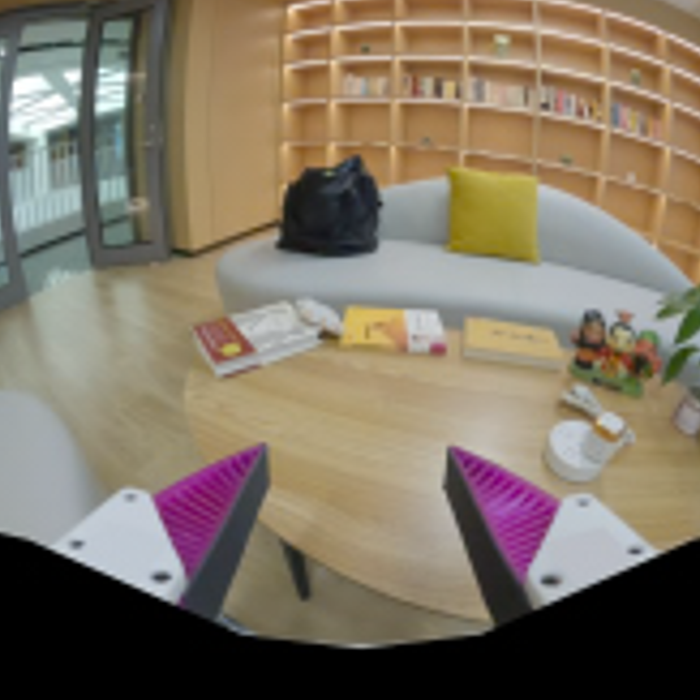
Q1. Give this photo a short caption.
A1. Gripper over a lounge table

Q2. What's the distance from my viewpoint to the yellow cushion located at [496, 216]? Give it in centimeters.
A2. 136 centimeters.

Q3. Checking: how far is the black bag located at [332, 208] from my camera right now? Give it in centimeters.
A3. 122 centimeters.

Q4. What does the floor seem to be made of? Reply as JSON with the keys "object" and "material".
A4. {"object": "floor", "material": "wood or wood-look planks"}

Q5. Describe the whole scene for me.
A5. A two-fingered gripper reaches over a table in a bright lounge, with books and small ornaments laid out on top. Behind it is a curved sofa holding a bag and a cushion. Lit shelves line the back wall, and there are glass doors to the left.

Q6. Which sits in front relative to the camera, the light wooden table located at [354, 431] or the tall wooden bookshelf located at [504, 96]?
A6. The light wooden table.

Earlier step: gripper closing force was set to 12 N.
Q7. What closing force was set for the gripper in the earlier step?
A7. The gripper closing force was set to 12 N.

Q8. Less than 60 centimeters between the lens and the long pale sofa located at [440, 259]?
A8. No.

